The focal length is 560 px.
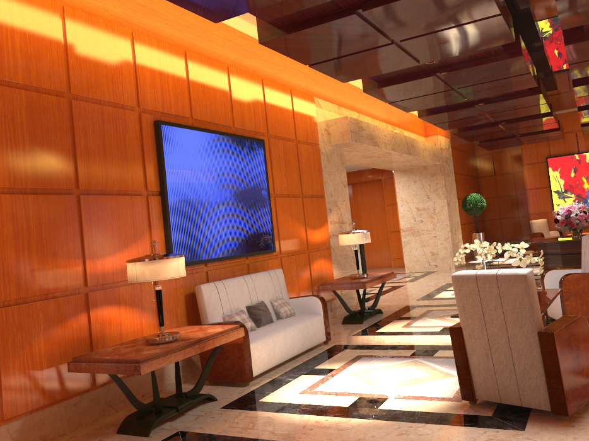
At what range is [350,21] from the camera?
5232mm

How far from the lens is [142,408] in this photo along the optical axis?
4320mm

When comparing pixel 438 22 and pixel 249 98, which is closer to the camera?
pixel 438 22

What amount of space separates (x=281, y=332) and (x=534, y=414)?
8.65 ft

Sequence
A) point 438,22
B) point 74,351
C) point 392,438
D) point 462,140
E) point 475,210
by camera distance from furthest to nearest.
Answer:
point 462,140, point 475,210, point 438,22, point 74,351, point 392,438

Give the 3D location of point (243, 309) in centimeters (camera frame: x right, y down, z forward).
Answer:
(-53, 92, 582)

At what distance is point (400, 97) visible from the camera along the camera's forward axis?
875 cm

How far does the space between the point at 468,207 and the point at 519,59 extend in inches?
369

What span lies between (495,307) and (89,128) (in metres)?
3.49

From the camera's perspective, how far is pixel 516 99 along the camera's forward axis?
986 centimetres

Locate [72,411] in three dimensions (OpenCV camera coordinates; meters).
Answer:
(-1.72, 1.48, 4.35)

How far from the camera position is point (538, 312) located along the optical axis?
3.58 m

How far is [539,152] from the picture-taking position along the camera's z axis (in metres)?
17.7

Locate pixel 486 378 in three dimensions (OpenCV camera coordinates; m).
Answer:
(1.31, 1.08, 3.89)

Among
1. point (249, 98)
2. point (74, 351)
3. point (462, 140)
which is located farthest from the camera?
point (462, 140)

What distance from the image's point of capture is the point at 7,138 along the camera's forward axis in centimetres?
401

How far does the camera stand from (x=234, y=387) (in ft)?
16.9

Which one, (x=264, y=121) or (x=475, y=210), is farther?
(x=475, y=210)

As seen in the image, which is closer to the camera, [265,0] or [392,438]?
[392,438]

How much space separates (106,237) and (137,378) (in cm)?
129

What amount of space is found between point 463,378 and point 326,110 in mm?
6037

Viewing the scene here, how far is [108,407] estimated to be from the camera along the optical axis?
4656 mm

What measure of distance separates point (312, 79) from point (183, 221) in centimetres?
420
